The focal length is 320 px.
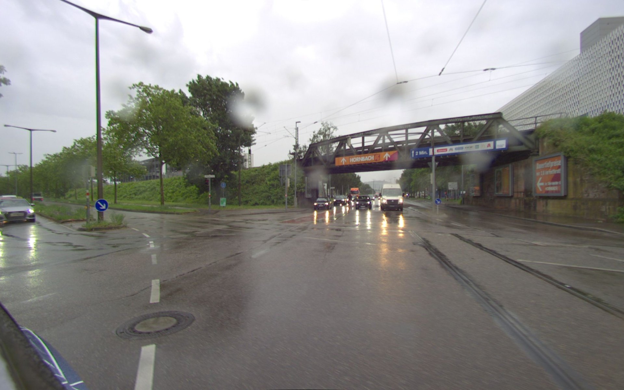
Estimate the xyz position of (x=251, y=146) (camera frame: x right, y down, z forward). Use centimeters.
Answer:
(-748, -620, 4319)

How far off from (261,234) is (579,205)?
19477 mm

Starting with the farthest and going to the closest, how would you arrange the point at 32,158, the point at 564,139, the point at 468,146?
the point at 32,158, the point at 468,146, the point at 564,139

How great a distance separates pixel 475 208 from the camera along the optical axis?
36.0 meters

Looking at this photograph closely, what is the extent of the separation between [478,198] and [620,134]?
19.5 m

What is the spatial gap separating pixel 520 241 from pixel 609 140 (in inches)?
603

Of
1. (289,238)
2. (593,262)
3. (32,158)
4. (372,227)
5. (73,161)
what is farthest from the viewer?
(73,161)

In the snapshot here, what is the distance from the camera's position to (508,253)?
8.31 meters

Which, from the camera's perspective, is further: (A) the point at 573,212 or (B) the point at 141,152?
(B) the point at 141,152

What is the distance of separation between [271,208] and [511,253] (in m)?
28.9

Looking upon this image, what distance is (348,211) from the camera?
46.3 meters

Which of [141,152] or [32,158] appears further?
[32,158]

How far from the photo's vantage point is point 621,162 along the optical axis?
690 inches

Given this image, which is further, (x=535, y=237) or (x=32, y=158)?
(x=32, y=158)

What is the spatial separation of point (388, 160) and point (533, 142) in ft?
43.6

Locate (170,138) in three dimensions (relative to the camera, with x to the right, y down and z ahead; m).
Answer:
(-13.12, -5.12, 31.13)

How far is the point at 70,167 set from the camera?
56.6 m

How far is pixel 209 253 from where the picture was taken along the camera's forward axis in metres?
29.5

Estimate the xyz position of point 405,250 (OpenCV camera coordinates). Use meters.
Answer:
(2.73, 1.51, 8.97)

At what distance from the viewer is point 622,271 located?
246 inches

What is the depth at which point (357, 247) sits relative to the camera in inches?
391

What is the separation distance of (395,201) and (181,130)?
2139 cm

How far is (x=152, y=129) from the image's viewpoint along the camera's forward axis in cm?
3152
